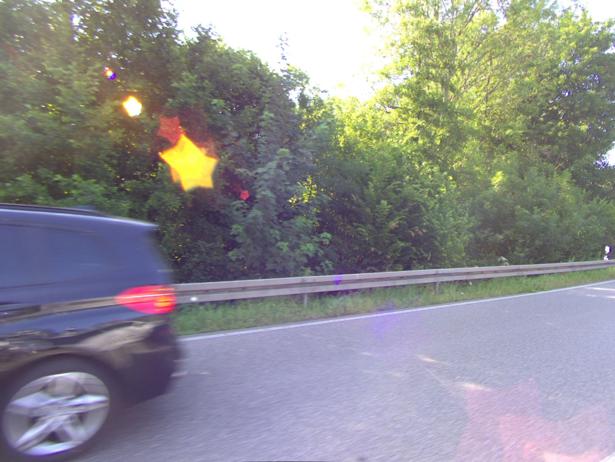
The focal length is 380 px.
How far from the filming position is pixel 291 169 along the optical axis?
830cm

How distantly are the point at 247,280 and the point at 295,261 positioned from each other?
21.5 feet

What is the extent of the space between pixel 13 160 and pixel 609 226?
102ft

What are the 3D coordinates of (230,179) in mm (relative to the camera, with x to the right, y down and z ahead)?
(-2303, -1458, 11159)

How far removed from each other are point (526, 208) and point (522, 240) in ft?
7.12

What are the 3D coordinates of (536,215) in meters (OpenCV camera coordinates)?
(10.37, -0.66, 17.71)

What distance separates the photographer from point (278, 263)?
842 centimetres

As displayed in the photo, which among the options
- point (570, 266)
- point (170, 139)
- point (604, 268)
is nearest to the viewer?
point (170, 139)

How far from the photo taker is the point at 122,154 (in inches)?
350

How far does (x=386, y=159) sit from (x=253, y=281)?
8080 mm

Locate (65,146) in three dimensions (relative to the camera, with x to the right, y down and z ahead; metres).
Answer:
(-4.66, -1.57, 7.11)

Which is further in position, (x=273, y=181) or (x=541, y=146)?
(x=541, y=146)

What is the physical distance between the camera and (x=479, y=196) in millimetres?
15914

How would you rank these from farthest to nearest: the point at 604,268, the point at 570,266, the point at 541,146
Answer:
the point at 541,146, the point at 604,268, the point at 570,266

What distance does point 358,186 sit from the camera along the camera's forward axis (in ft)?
38.1

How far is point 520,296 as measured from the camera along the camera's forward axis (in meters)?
9.54

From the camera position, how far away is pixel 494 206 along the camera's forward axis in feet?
54.6

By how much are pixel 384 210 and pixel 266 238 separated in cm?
346

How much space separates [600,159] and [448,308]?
36394 millimetres

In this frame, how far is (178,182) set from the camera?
752 centimetres

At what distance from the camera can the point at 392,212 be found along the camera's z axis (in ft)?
35.7

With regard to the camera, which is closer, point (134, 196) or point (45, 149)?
point (45, 149)

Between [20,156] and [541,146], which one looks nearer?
[20,156]
